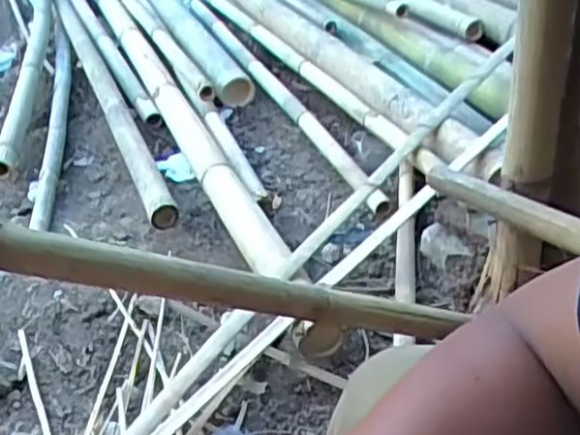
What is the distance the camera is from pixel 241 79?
189.5 cm

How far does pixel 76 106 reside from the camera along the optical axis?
190.7 centimetres

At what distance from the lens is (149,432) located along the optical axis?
38.60 inches

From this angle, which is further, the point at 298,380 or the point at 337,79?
the point at 337,79

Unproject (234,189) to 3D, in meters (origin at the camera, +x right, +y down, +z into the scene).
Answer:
(-0.104, -0.053, 1.349)

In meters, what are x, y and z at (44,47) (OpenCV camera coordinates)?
(-0.790, -0.546, 2.264)

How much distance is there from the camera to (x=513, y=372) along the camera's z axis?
1.064 ft

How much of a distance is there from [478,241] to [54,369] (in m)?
0.71

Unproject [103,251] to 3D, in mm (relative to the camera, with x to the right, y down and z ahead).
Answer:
(-189, 34, 717)

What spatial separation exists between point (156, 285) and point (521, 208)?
1.483 ft

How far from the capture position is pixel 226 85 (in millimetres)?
1875

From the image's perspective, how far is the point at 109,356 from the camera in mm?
1157

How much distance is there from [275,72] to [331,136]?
1.289 ft

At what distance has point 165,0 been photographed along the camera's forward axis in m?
2.50

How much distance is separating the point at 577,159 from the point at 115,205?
88.6 cm

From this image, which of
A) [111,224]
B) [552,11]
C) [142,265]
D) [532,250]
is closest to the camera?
[142,265]

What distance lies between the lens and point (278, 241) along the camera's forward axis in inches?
50.43

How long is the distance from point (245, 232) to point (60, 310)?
0.36m

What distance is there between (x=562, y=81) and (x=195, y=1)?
1698 millimetres

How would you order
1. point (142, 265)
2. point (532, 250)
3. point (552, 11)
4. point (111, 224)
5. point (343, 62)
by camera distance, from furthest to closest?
1. point (343, 62)
2. point (111, 224)
3. point (532, 250)
4. point (552, 11)
5. point (142, 265)

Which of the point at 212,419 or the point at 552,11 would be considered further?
the point at 212,419

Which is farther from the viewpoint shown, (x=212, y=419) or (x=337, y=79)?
(x=337, y=79)

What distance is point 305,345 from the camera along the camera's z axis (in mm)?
1066
